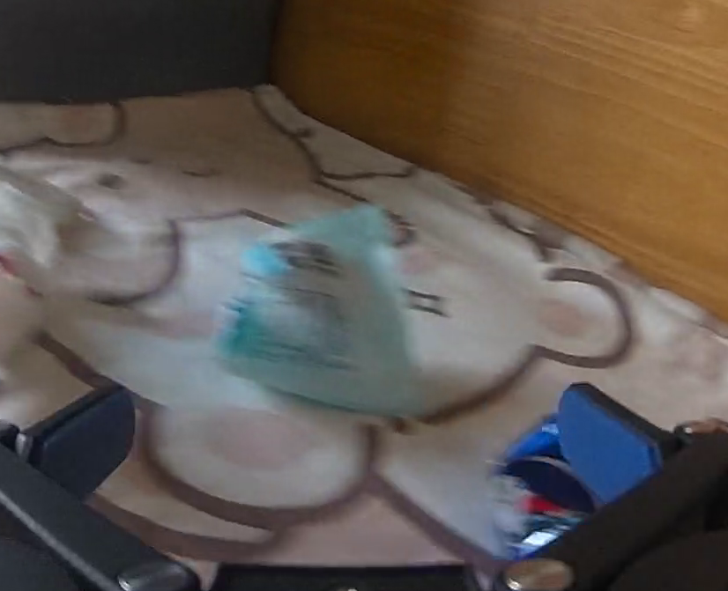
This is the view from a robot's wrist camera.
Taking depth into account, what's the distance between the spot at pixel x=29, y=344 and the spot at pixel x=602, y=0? Roughly 43.7 cm.
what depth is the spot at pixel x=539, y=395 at Roughly 34.1 cm.
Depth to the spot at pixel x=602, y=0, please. Roughly 42.2 cm.
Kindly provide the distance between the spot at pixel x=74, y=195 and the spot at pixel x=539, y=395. Roughly 35.7 cm.
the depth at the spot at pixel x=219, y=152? Roughly 59.8 cm.
